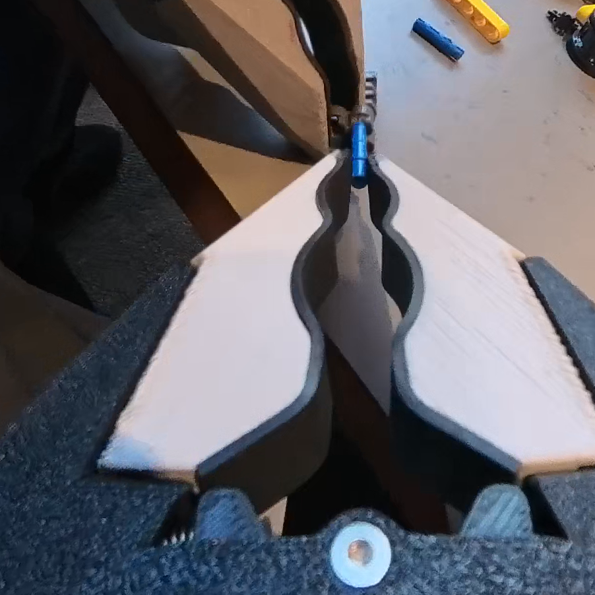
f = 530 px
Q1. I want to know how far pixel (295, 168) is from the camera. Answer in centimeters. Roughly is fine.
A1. 16 cm

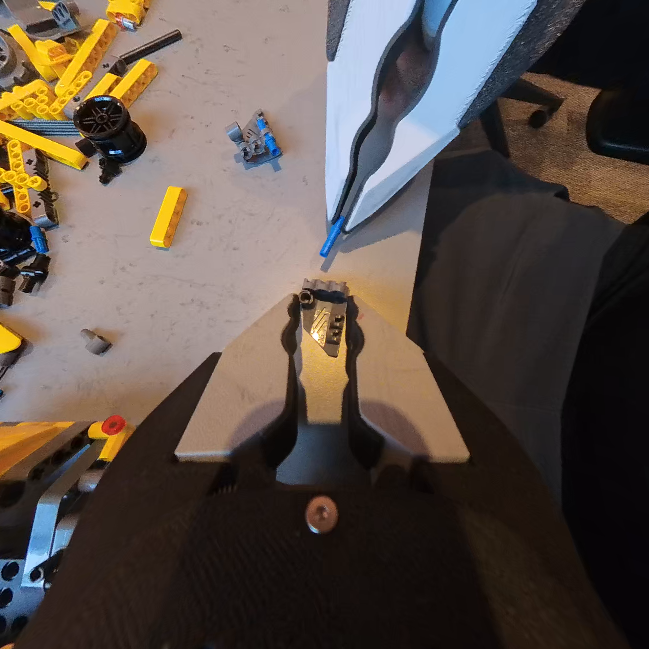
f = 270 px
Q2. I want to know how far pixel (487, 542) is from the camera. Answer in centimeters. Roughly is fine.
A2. 5 cm

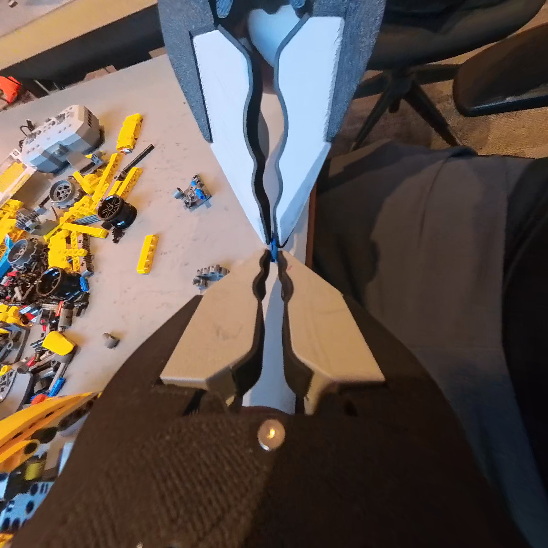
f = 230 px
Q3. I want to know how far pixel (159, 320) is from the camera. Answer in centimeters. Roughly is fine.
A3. 19 cm

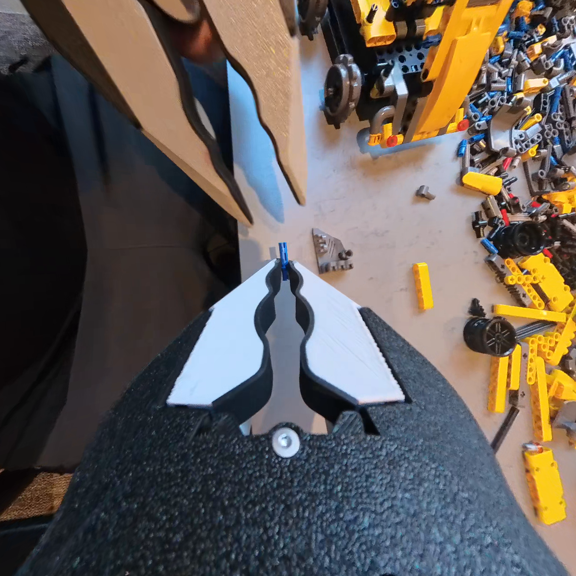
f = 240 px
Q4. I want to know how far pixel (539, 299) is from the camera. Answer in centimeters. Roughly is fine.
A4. 22 cm

